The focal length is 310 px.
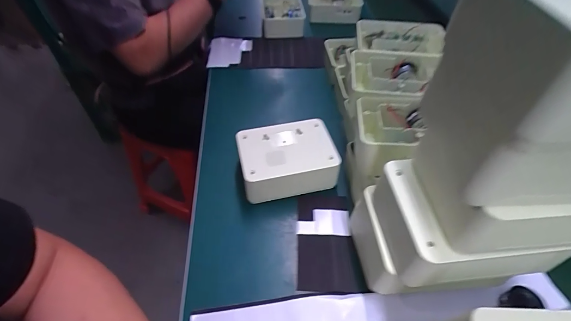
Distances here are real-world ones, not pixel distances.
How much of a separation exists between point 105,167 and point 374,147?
1.458m

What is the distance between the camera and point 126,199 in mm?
1439

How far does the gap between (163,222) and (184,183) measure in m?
0.477

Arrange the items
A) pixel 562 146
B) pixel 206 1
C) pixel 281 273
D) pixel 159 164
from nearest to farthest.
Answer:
pixel 562 146, pixel 281 273, pixel 206 1, pixel 159 164

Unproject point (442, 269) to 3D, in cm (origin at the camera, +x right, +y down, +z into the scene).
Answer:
(12.3, 8.5, 24.1)

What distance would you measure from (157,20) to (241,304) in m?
0.517

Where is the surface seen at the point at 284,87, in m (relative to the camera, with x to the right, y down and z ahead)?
(-0.003, -0.166, 0.697)

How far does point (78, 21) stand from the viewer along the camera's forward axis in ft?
1.783

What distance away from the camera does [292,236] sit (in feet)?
1.390

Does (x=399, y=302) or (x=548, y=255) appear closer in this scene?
(x=548, y=255)

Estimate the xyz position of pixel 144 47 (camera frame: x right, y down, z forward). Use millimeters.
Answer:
(-283, -227, 616)

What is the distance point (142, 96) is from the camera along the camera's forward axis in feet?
2.663

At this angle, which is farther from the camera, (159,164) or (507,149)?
(159,164)

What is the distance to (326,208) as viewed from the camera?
17.89 inches

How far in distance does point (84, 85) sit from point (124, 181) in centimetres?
46.8

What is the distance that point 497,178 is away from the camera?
0.581ft

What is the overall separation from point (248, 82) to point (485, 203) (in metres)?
0.591

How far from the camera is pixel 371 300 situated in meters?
0.359

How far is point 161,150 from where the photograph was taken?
0.983 m

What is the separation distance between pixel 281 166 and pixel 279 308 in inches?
7.13

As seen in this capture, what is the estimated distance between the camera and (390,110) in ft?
1.301

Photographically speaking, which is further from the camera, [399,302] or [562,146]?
[399,302]

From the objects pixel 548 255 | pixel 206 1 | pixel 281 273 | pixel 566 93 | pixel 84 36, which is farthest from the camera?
pixel 206 1
